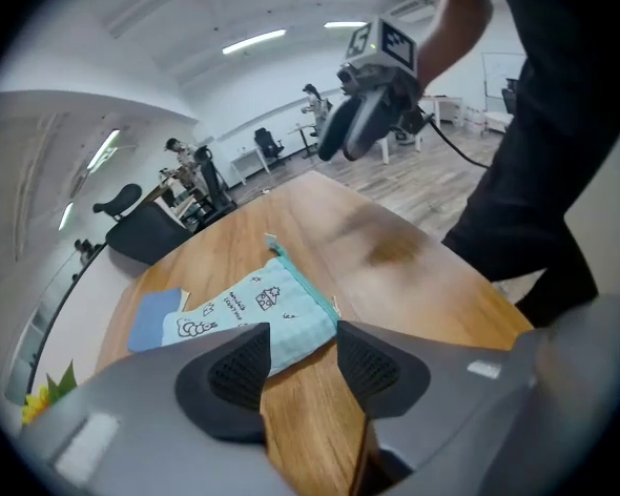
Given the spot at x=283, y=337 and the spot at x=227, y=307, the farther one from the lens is the spot at x=227, y=307.
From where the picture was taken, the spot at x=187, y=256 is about 0.396 meters away.
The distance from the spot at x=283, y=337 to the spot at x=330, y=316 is 0.049 meters.
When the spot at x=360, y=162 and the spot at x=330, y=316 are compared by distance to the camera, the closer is the spot at x=330, y=316.
